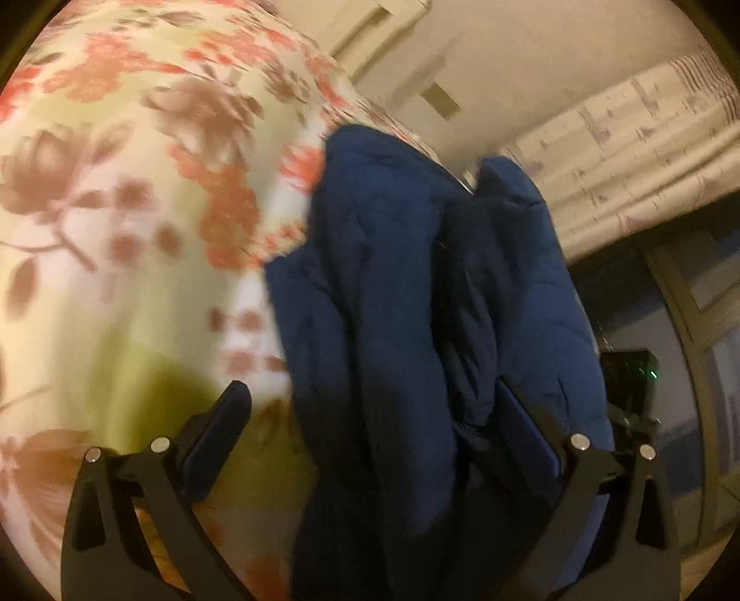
Operator: Judging from the image, how far is the point at (x=505, y=287) from the point at (x=397, y=101)?
a) 1.18 metres
b) 11.41 metres
c) 5.36 metres
d) 2.52 metres
Robot: a
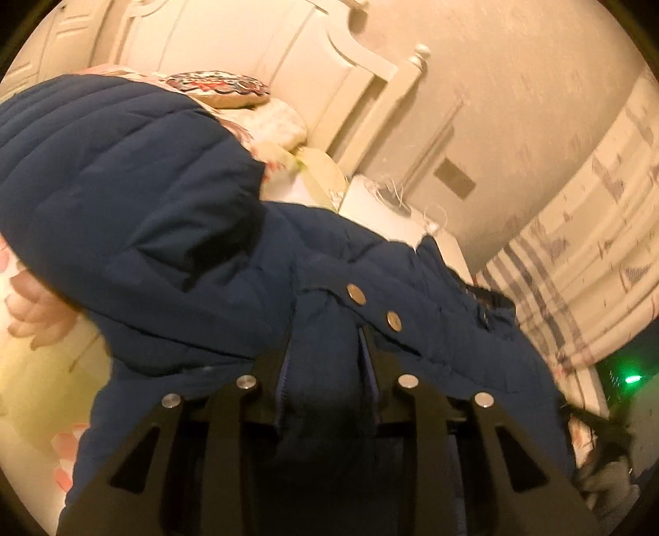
Operator: Judging from the image, how far is the point at (x=307, y=433) from the point at (x=461, y=91)?
a) 0.48 metres
b) 1.02 metres
Robot: b
